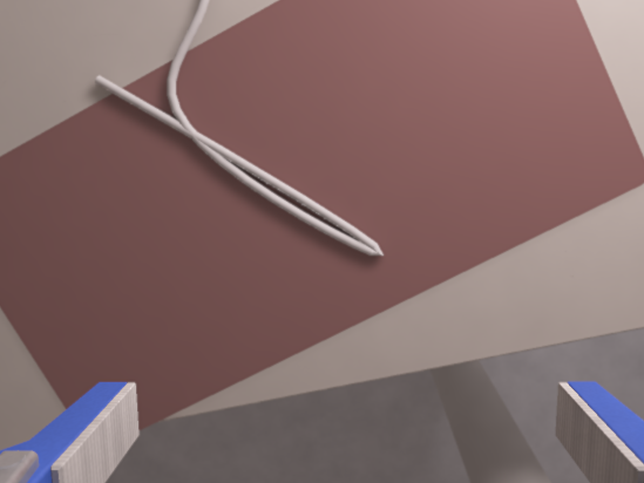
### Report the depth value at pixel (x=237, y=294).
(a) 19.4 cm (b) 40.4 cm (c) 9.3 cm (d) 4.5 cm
b

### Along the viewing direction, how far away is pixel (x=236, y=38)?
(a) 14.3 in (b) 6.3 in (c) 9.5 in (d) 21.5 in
a

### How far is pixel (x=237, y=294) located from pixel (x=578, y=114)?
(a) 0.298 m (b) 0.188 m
a

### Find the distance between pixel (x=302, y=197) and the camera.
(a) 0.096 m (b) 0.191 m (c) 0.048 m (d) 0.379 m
d

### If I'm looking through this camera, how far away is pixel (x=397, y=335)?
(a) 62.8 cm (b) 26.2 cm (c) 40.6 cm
c

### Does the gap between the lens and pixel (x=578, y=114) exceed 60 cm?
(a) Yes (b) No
b

